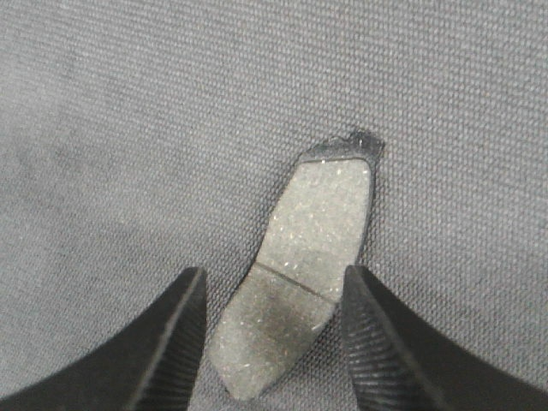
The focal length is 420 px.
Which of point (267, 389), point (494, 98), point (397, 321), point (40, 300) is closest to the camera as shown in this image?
point (397, 321)

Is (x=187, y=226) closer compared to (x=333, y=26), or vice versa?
(x=333, y=26)

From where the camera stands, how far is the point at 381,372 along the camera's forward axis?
3.41 inches

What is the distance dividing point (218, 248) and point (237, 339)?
3.5cm

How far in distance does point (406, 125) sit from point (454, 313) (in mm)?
71

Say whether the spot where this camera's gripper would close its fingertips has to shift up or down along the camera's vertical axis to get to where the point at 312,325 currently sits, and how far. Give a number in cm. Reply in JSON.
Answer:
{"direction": "down", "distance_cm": 1.9}

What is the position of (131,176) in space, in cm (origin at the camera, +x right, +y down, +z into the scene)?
(-5.8, -0.6, 17.3)

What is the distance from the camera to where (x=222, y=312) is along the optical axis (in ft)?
0.566

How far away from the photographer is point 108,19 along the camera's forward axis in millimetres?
164

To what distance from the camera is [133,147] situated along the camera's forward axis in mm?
170

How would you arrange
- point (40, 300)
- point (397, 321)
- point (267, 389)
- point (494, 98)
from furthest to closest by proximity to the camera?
point (40, 300), point (267, 389), point (494, 98), point (397, 321)

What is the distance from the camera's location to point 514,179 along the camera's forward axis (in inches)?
5.68

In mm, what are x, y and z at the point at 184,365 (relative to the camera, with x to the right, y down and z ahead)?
(-20, 39, 95)

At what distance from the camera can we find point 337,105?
0.152 m

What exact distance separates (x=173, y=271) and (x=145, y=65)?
83 mm

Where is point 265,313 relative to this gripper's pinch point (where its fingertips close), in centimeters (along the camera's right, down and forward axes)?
(-0.3, 1.6, 3.9)

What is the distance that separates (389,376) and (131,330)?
0.166 feet

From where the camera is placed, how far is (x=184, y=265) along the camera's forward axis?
174mm

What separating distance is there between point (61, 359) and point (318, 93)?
164mm

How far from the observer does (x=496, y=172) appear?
0.145 meters

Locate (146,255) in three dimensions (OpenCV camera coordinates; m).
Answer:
(-0.053, 0.027, 0.177)

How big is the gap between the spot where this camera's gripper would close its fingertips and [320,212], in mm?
44

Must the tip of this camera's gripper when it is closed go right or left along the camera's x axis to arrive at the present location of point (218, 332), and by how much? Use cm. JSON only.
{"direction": "left", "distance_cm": 2.2}

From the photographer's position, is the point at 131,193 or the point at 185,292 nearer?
the point at 185,292

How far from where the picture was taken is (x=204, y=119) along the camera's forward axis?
16.3 cm

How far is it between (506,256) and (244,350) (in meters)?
0.101
